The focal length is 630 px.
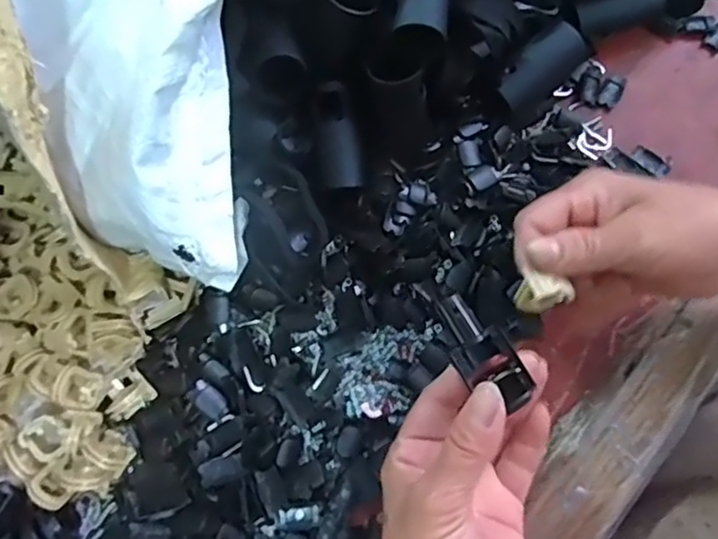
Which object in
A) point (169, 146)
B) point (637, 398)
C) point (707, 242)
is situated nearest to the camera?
point (707, 242)

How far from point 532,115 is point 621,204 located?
4.58 inches

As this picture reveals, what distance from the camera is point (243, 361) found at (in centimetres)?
36.7

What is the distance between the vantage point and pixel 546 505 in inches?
13.32

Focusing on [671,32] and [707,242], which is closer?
[707,242]

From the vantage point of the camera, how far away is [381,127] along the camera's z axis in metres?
0.362

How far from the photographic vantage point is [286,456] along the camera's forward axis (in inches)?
14.02

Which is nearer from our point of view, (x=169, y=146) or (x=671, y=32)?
(x=169, y=146)

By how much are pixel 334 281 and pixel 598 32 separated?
9.60 inches

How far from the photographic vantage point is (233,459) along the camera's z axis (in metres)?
0.353

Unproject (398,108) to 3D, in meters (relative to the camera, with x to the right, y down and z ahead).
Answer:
(0.023, -0.094, 0.358)

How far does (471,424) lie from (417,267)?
4.87 inches

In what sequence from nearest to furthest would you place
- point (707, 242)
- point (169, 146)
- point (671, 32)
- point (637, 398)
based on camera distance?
point (707, 242)
point (169, 146)
point (637, 398)
point (671, 32)

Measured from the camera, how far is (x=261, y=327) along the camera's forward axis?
376mm

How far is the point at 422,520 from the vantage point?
0.831 feet

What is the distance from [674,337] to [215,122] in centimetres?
27.6

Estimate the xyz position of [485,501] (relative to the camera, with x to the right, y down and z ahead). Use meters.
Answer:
(0.059, 0.106, 0.300)

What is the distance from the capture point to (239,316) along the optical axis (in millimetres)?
372

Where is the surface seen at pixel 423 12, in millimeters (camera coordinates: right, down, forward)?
(32, -129, 304)

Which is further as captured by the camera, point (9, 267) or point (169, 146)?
point (9, 267)

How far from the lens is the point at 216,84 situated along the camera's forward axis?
1.023 ft

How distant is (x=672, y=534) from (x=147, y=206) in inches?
12.59

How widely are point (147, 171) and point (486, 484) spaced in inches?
8.46
